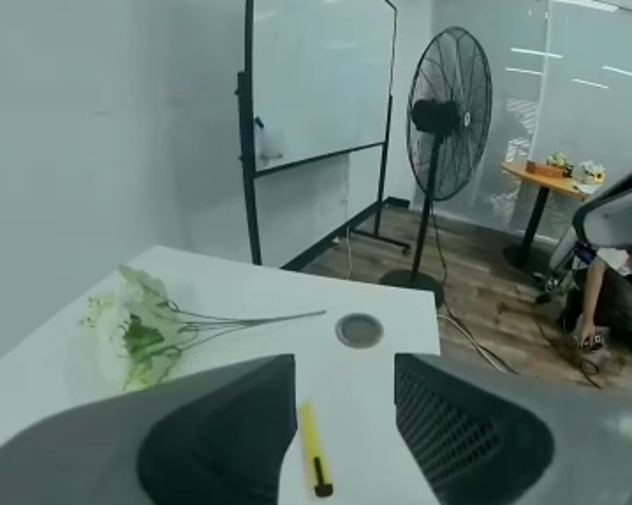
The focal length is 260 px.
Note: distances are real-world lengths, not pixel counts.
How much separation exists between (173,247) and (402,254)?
4.957ft

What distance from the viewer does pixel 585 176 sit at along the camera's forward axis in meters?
1.300

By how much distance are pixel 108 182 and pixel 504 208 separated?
280.0 cm

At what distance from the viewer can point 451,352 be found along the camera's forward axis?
3.798 ft

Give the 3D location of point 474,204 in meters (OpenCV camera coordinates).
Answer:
(1.521, -0.438, 2.260)

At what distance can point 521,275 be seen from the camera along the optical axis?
63.55 inches

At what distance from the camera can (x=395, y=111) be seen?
7.359 ft

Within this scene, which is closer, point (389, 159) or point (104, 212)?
point (104, 212)

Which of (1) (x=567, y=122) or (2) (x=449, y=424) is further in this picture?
(1) (x=567, y=122)

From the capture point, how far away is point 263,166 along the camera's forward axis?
0.810 m

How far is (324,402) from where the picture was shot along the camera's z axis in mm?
270

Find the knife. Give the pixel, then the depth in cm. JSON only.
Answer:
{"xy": [316, 447], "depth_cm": 21.9}

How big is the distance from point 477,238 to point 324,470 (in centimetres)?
240.7

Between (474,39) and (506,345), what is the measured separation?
1.464 metres

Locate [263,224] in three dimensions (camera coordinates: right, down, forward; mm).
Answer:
(-266, -139, 1321)

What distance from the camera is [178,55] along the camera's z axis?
705 millimetres

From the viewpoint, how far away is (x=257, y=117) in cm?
72.6

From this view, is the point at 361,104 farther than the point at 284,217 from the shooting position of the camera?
No
